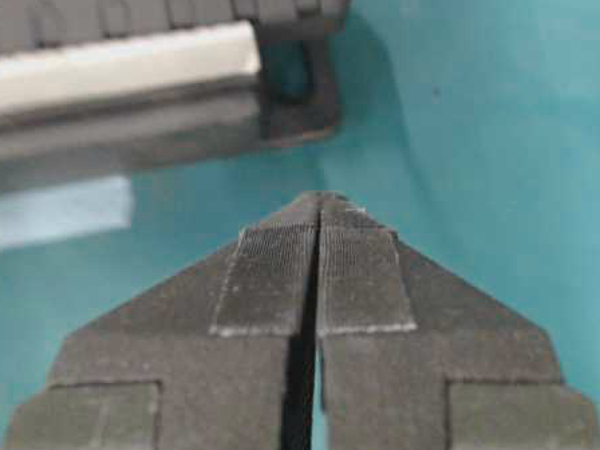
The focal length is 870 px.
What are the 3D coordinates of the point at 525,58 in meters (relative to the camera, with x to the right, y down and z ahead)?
(0.090, -0.067, 0.342)

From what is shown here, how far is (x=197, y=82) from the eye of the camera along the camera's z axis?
0.275m

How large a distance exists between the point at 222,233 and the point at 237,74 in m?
0.068

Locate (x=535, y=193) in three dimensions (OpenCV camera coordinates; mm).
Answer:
(91, -12, 331)

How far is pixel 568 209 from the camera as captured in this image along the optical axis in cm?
33.1

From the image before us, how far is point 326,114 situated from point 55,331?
0.407 feet

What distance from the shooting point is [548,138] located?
0.336 m

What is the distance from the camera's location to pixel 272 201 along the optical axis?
32.4cm

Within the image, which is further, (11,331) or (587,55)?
(587,55)

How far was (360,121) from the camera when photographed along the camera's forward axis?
333mm

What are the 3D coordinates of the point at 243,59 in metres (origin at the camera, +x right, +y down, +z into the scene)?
(-0.018, -0.053, 0.277)

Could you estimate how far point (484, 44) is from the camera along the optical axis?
34.2 cm

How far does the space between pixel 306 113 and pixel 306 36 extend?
0.033m

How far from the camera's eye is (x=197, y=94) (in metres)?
0.279

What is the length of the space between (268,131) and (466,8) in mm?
97

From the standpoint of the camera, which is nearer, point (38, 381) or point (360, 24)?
point (38, 381)

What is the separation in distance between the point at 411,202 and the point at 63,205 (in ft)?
0.420

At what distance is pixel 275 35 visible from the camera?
29.1 cm

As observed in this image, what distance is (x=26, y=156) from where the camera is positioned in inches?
11.00

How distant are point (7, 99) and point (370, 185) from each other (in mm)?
132
